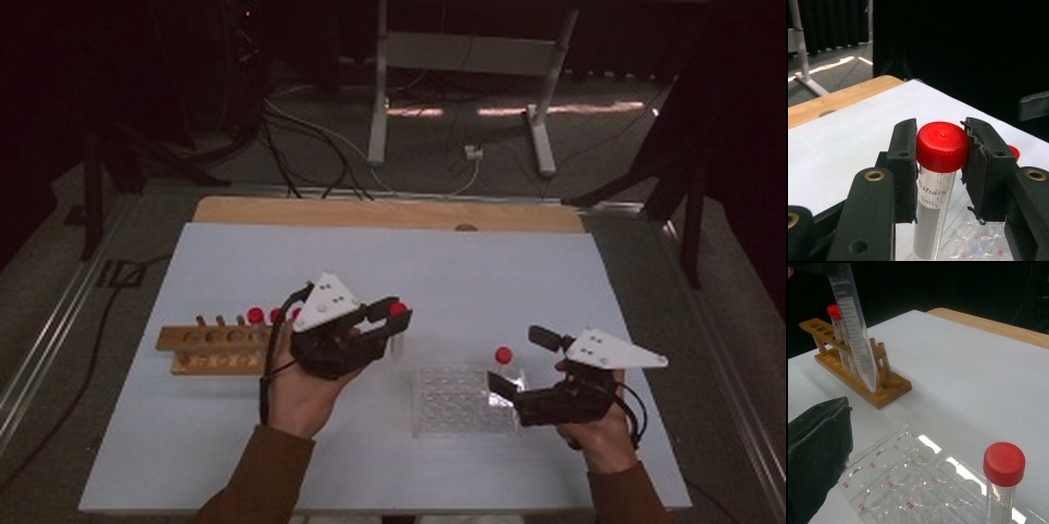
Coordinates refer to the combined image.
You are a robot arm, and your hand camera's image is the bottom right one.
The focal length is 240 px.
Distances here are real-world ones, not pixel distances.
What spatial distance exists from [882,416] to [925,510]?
0.508ft

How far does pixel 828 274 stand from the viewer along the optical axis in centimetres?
15.6

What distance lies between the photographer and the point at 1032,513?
208mm

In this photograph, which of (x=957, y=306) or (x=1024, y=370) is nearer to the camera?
(x=1024, y=370)

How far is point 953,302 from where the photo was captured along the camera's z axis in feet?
5.890

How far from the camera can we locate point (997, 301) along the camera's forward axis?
1589 millimetres

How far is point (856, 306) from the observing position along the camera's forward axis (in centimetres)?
17.7

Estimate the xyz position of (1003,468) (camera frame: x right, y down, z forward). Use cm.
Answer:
(4.2, 3.7, 11.2)

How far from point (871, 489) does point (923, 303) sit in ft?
4.848

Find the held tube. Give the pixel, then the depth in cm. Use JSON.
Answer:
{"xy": [856, 333], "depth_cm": 18.9}

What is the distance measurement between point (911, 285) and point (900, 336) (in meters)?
1.006

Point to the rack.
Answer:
[859,374]

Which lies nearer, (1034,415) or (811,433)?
(811,433)

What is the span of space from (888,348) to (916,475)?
0.327 meters

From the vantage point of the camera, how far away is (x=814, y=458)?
2.63 inches

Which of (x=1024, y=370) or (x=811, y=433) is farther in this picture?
(x=1024, y=370)

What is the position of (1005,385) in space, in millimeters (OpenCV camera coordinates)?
(138, -13, 359)

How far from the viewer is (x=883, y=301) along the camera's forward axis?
1285 millimetres

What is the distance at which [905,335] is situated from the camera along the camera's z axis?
56.6 centimetres
